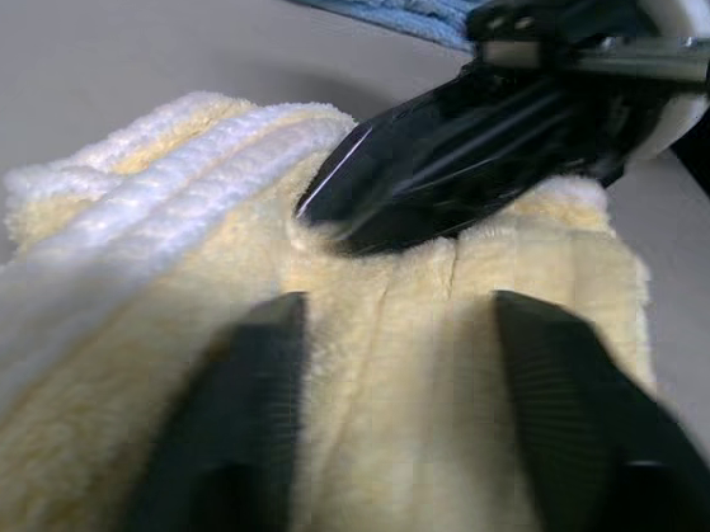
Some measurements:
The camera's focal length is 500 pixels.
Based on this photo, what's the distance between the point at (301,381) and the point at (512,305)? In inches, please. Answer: Roughly 1.8 in in a straight line.
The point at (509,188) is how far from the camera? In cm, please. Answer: Somewhere near 14.0 cm.
